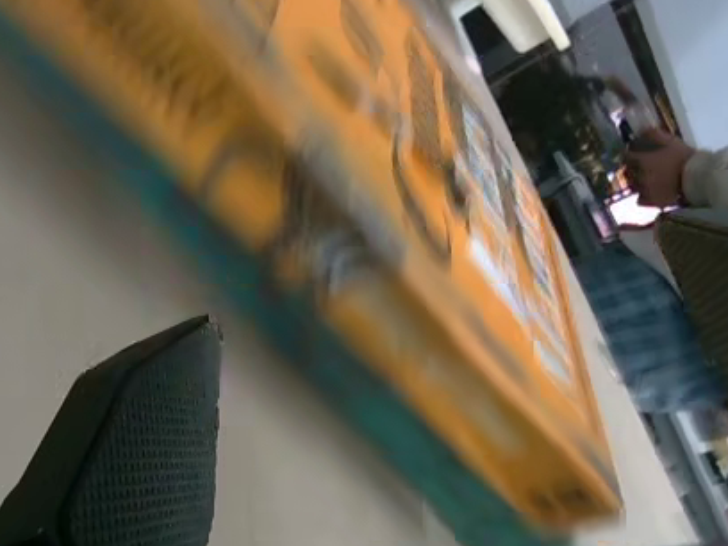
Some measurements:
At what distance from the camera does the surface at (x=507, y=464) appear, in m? 0.170 metres.
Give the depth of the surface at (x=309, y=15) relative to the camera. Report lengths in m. 0.142 metres.
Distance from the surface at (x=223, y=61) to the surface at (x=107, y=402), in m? 0.062 metres.
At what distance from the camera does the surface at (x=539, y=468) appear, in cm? 17.1 centimetres.
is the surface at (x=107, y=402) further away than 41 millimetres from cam Yep.
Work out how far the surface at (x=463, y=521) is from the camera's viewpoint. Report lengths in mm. 192 millimetres.
